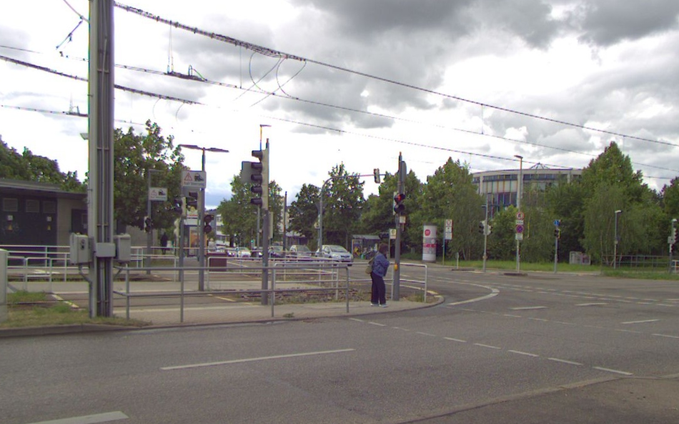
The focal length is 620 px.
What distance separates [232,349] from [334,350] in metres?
1.41

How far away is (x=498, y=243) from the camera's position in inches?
2795

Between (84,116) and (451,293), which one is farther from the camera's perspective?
(451,293)

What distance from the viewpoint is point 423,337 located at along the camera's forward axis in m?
9.83

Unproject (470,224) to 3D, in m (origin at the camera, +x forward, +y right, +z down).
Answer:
(63.01, 13.01, 1.27)

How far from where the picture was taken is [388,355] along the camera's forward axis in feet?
26.9

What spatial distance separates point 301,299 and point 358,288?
459 cm

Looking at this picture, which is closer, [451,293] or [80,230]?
[80,230]

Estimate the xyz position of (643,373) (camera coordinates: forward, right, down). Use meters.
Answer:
(7.03, 3.38, 1.74)

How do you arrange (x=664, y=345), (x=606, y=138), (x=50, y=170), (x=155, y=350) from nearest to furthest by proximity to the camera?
1. (x=155, y=350)
2. (x=664, y=345)
3. (x=50, y=170)
4. (x=606, y=138)

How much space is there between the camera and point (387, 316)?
12596 millimetres

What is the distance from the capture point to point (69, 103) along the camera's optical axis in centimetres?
2099

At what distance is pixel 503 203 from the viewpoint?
239 ft

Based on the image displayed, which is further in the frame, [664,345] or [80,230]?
[80,230]

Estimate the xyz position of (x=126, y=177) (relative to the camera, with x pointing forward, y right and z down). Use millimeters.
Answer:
(31953, -11298, -1767)

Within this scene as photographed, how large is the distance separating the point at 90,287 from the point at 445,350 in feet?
20.7

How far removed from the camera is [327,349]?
27.8ft

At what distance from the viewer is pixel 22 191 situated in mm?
28388

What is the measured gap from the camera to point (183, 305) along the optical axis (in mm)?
13475

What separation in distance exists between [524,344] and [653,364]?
1799mm

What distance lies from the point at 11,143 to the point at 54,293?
41.3 meters

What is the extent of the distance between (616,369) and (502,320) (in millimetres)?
4633

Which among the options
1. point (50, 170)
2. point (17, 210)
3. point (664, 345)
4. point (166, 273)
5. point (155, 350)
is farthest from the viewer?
point (50, 170)
